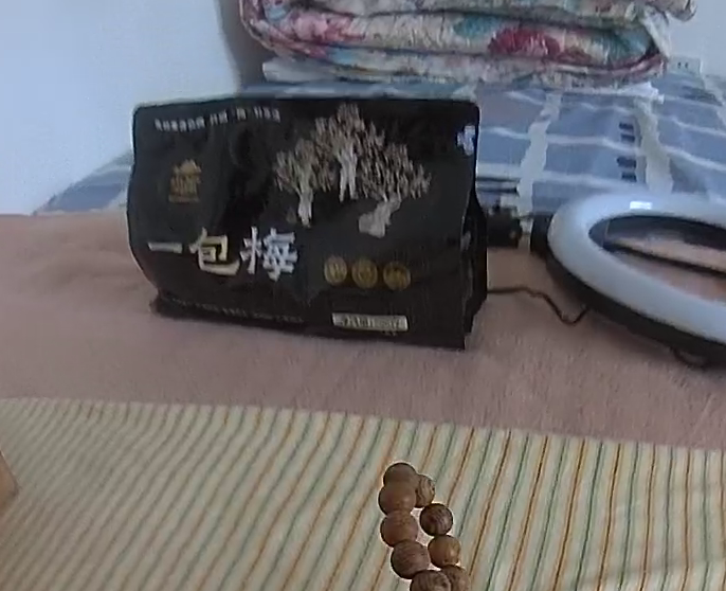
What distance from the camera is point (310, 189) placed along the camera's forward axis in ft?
1.284

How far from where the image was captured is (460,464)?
0.302m

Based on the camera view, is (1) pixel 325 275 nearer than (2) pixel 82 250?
Yes

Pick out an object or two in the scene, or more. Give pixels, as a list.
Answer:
- white ring light (712, 274)
- long brown wooden bead necklace (428, 559)

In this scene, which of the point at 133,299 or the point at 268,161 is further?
the point at 133,299

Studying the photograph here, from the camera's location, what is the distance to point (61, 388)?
1.321ft

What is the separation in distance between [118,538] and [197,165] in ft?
0.779

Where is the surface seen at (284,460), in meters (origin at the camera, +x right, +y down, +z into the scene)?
(-0.040, 0.081, 0.318)

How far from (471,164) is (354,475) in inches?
6.97

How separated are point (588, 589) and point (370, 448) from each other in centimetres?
13.0

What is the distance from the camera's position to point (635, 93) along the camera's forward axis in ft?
3.313

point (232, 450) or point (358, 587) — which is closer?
point (358, 587)

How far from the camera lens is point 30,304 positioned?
516 millimetres

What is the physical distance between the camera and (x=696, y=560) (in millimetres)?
234

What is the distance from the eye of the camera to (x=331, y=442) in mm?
326

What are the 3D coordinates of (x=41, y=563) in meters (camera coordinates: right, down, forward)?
(-0.163, 0.120, 0.274)

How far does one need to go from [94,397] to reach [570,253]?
32.2 centimetres

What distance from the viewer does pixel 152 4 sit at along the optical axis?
37.57 inches
